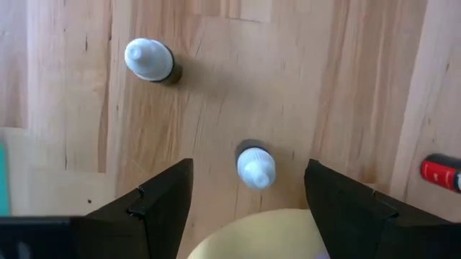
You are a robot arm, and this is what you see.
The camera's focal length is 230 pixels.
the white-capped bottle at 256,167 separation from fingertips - 1.4 cm.
